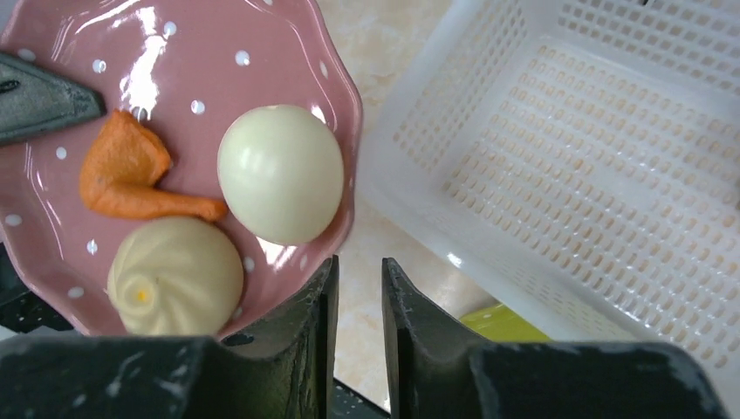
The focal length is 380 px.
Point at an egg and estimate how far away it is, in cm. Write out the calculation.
Position in the image: (281, 168)
Edge pixels: (280, 105), (280, 243)
Apparent size = 243 - 105 = 138 px
True size: about 5.5 cm
Depth = focal length * true size / apparent size = 380 * 5.5 / 138 = 15.1 cm
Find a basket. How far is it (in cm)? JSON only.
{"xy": [551, 152], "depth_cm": 34.0}
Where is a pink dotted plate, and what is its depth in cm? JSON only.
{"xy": [188, 61], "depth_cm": 17.9}
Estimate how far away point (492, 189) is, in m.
0.353
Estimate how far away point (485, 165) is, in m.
0.358
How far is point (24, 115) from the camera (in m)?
0.180
